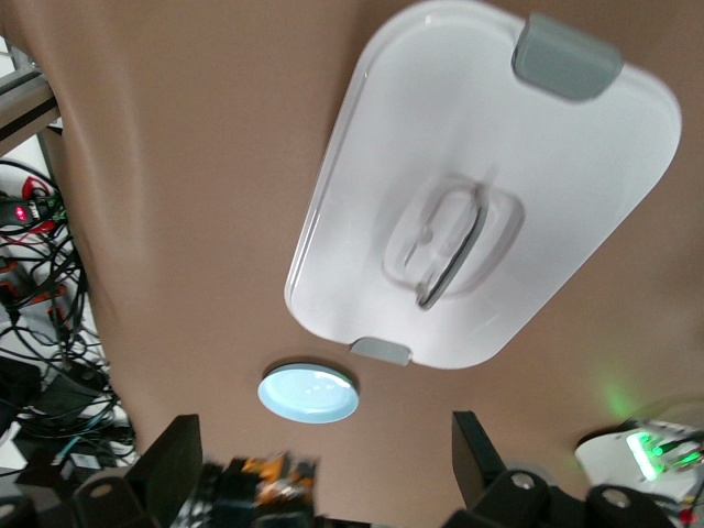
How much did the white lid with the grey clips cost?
I can't tell from the photo.
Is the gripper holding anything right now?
No, it looks empty.
depth from camera for the spot at pixel (x=476, y=211)
Use millimetres. Digits only.
324
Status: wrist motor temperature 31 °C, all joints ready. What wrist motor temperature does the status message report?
The status message reports a wrist motor temperature of 31 °C.
Of the two, the box @ (x=527, y=142) and the point @ (x=271, y=480), which is closest to the camera?
point @ (x=271, y=480)
The spot at pixel (x=569, y=244) closer than the spot at pixel (x=197, y=355)? Reply YES or NO.
YES
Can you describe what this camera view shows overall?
A white container lid with grey clips and a handle lies on a brown surface, with a small round pale-blue object nearby. Black gripper parts show along the bottom edge, and a device with a glowing green light is at the right. A tangle of cables and electronics is on the left.
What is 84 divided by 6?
14
